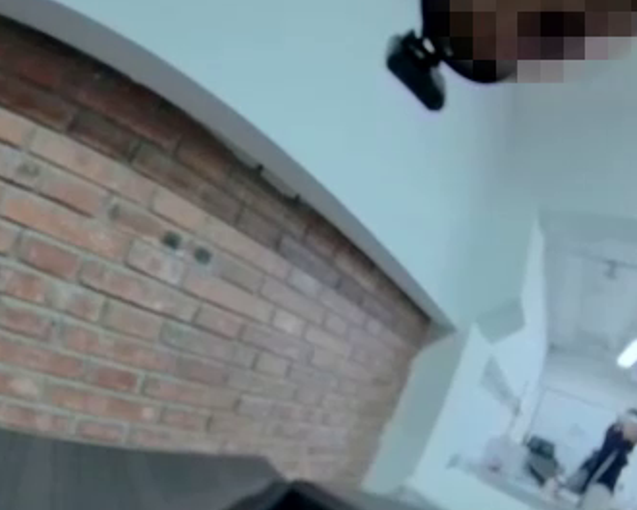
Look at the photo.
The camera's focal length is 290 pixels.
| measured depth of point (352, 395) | 92.2 cm |
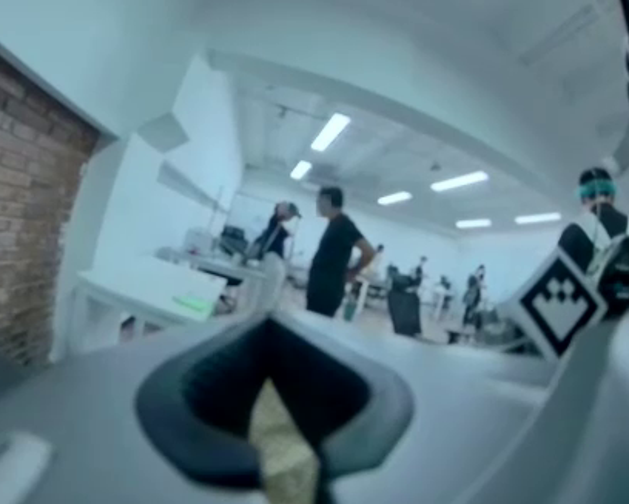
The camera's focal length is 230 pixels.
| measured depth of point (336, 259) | 178.6 cm |
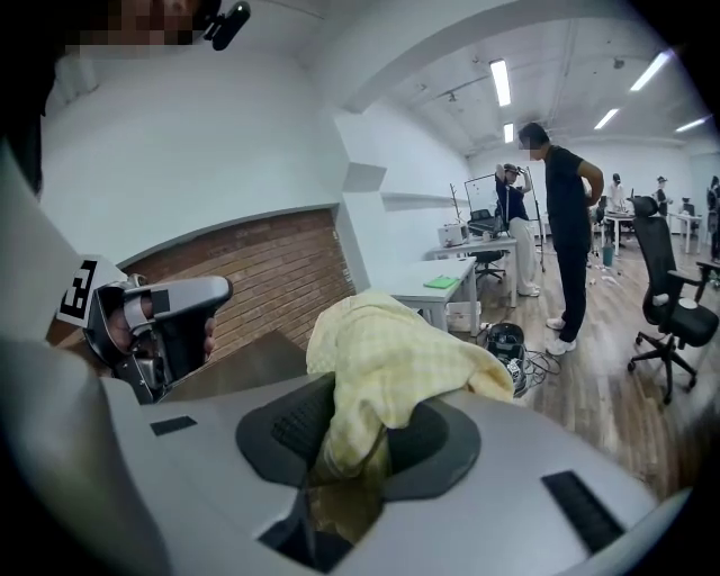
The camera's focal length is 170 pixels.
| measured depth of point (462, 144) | 332.1 cm |
